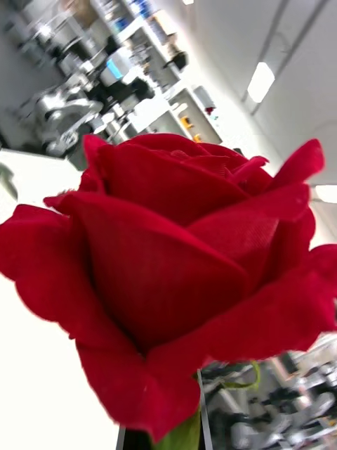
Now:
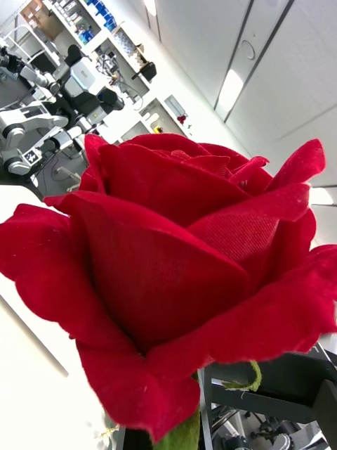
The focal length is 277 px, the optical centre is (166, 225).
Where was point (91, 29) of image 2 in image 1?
[126, 17]
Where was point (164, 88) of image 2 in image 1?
[194, 78]
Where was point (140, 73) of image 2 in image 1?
[171, 62]
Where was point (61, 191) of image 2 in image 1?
hidden
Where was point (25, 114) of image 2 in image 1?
[65, 100]
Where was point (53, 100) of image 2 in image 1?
[90, 87]
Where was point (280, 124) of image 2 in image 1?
[308, 119]
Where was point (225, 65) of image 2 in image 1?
[255, 57]
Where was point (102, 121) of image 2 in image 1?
[133, 110]
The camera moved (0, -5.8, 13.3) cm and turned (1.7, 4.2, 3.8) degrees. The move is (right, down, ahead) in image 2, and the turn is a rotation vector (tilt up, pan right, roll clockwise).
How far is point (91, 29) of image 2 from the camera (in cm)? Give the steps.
Match in image 1: (126, 17)
Lens distortion: too large to triangulate
Depth ≈ 536.7 cm
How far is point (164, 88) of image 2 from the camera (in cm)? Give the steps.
Match in image 1: (194, 78)
Lens distortion: small
With the camera's turn undone = (194, 78) rotated by (-1.7, -4.2, -3.8) degrees = (164, 88)
Disparity in x = 164 − 164 = 0 px, too small to triangulate
Depth ≈ 544.4 cm
